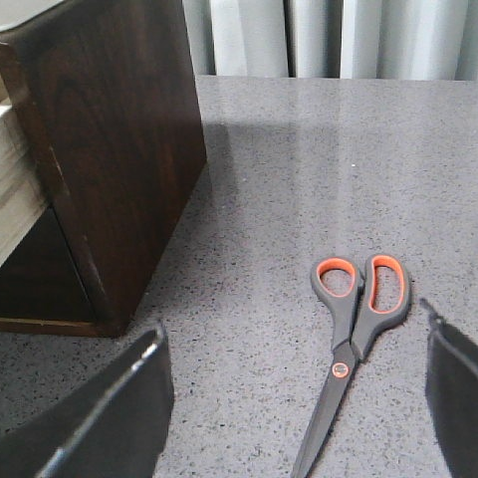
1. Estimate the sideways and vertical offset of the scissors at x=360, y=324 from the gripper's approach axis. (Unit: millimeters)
45 to the right, 112 down
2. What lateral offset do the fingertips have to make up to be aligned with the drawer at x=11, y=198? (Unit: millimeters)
144 to the left
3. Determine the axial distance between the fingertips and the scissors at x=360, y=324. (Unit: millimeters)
198
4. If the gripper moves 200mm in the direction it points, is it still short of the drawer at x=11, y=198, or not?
no
